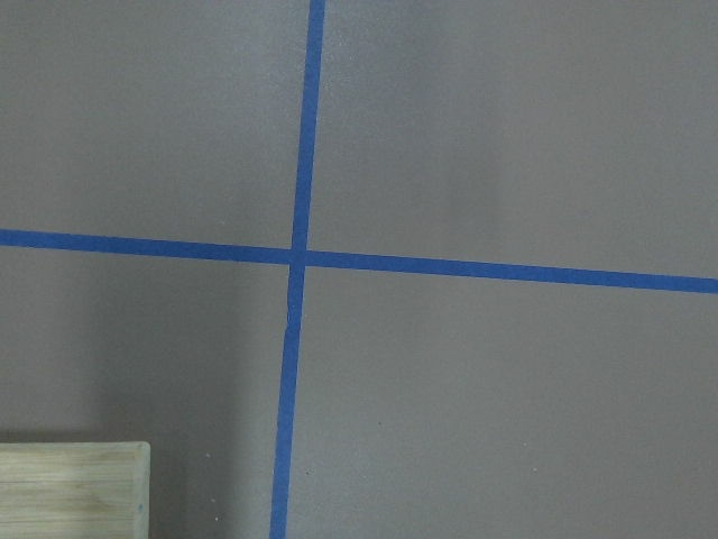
camera-to-pixel x=152, y=47 distance: 33.3 centimetres
camera-to-pixel x=608, y=52 distance: 35.8 centimetres
camera-to-pixel x=394, y=363 distance: 33.9 centimetres
camera-to-pixel x=74, y=521 distance: 30.1 centimetres
